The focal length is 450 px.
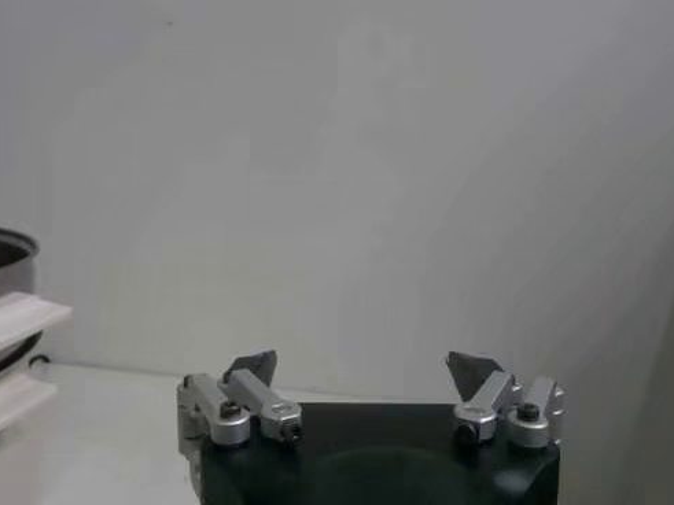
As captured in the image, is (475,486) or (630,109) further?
(630,109)

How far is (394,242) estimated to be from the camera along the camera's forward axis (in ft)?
1.906

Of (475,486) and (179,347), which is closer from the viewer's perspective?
(475,486)

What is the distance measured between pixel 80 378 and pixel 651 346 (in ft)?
2.523

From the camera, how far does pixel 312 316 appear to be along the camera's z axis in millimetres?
606

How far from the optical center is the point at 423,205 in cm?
56.9

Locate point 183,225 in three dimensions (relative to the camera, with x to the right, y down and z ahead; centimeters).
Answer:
(-20.1, -3.5, 59.2)

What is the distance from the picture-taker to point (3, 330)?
0.925 ft

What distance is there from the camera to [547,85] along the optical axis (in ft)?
1.745

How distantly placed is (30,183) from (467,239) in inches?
22.66

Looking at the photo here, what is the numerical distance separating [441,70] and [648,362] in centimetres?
47.6

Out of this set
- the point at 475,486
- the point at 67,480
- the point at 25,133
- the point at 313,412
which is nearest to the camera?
the point at 475,486

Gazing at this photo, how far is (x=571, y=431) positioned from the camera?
0.623 m

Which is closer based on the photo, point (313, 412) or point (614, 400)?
point (313, 412)

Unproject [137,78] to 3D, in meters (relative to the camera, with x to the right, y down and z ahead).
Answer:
(-0.248, -0.216, 0.560)

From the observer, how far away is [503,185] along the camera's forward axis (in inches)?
21.99

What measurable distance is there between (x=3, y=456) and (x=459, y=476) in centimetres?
38.8

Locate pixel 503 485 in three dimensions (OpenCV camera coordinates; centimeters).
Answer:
(4.7, 6.6, 12.6)

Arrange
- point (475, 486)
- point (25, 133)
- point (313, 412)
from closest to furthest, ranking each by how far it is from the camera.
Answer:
point (475, 486) < point (313, 412) < point (25, 133)

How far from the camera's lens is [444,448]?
14.4 cm

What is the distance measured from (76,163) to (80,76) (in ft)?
0.358

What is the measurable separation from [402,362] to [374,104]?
0.341m

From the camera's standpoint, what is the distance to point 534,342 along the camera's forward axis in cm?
59.9
